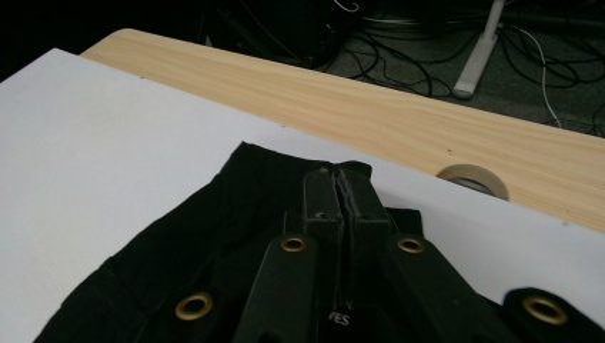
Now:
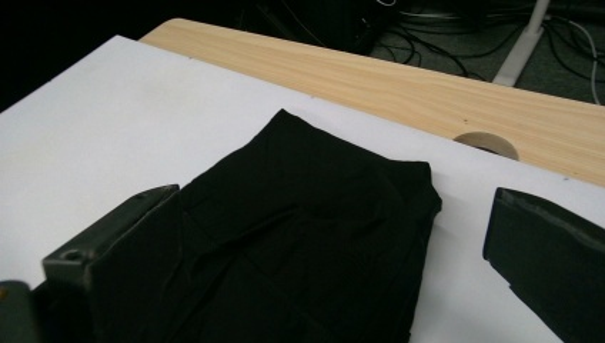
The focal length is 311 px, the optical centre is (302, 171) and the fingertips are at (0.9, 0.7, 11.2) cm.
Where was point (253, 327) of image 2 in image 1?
out of view
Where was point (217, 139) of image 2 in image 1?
[174, 178]
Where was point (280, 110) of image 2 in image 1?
[241, 143]
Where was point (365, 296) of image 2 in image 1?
out of view
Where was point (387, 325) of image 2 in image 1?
out of view
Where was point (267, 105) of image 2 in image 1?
[231, 135]
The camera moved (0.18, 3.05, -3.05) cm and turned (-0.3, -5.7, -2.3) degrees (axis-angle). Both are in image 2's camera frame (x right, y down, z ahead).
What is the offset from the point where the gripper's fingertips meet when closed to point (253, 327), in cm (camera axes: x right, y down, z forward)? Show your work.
Match in image 1: out of view, so can't triangulate
Depth by eye: about 16.9 cm
Right of the camera = (x - centre x) * depth / focal length = (253 - 302) * 16.9 / 311 = -2.7 cm
Down from the camera = (y - centre y) * depth / focal length = (327 - 171) * 16.9 / 311 = 8.5 cm
From the fingertips = (right, down, depth) - fingertips = (-2.7, 8.5, 16.9) - (0.9, 0.7, 11.2) = (-3.6, 7.8, 5.7) cm
If I closed now, would that point be between the fingertips? no
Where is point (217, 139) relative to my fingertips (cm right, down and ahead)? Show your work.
Match in image 1: (174, 178)
Lens distortion: small
With the camera's turn undone = (174, 178) rotated by (0.3, 5.7, 2.3) degrees = (209, 172)
Shift in y = 172 - 139 = 33 px
Pixels from centre = 172 - 171 = 1 px
Depth = (focal length * move down - pixels from centre * move ahead) / shift = (311 * 3.05 - 1 * (-3.05)) / 33 = (948.55 - (-3.05)) / 33 = 951.6 / 33 = 28.8 cm
Right of the camera = (x - centre x) * depth / focal length = (217 - 302) * 28.8 / 311 = -7.9 cm
Down from the camera = (y - centre y) * depth / focal length = (139 - 171) * 28.8 / 311 = -3.0 cm
From the fingertips = (right, down, depth) - fingertips = (-7.9, -3.0, 28.8) - (0.9, 0.7, 11.2) = (-8.8, -3.7, 17.6) cm
If I closed now, would that point be between the fingertips? no
